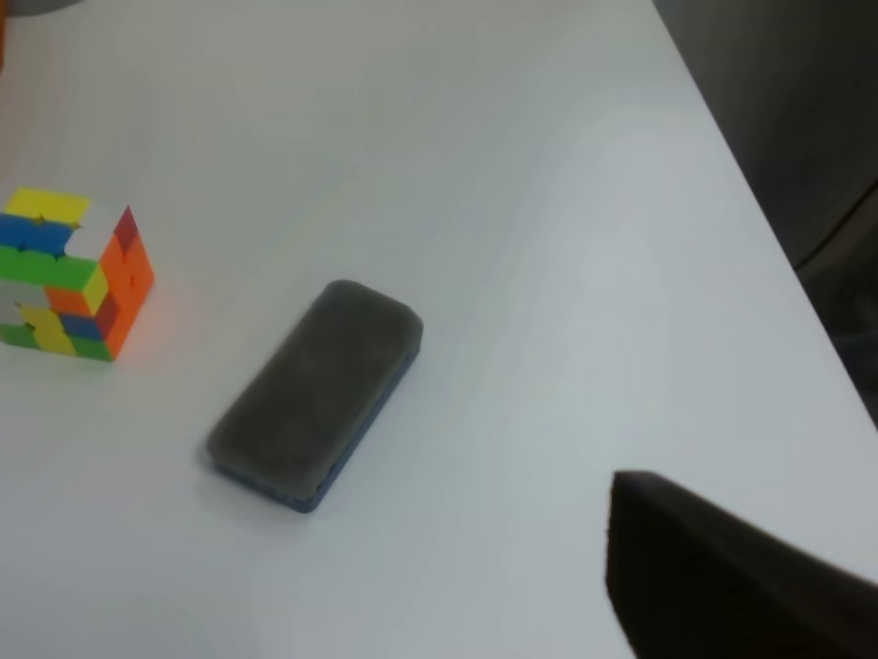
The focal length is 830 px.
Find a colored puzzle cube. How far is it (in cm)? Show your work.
Location: (76, 275)
Opposite edges: (59, 352), (85, 197)
Span in pixels = √((85 - 59)² + (352 - 197)²) = 157 px
Real span ≈ 7.3 cm
Distance = focal length × real span / span in pixels = 830 × 7.3 / 157 = 38.6 cm
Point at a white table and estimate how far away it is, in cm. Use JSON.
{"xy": [494, 180], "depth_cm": 50.0}
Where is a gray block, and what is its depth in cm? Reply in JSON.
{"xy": [317, 391], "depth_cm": 37.8}
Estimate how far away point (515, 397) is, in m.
0.412
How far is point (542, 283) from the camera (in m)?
0.456
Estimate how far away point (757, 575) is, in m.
0.087
